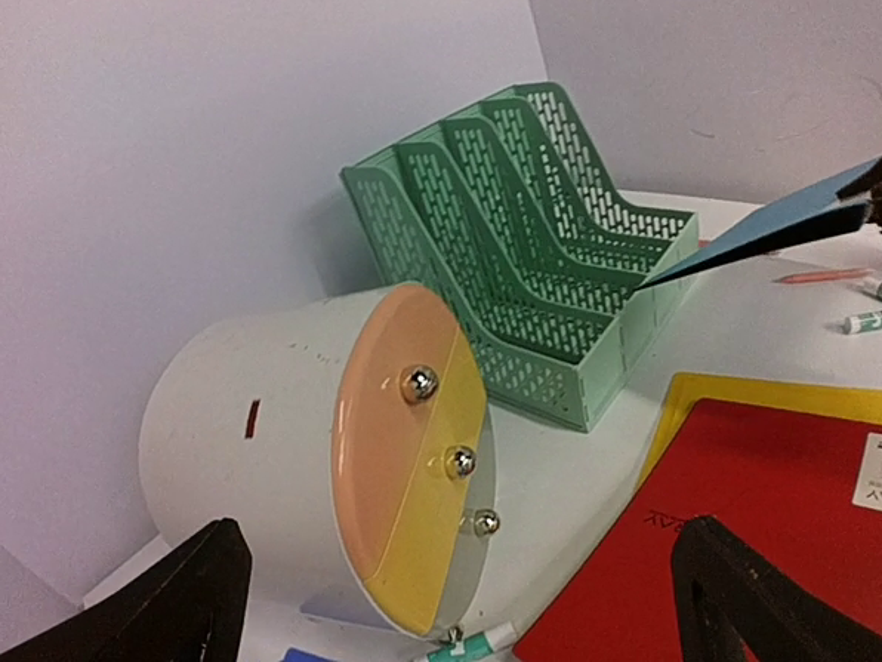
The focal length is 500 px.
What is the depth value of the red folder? 13.4 in
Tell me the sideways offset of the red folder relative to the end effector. right 10.1 in
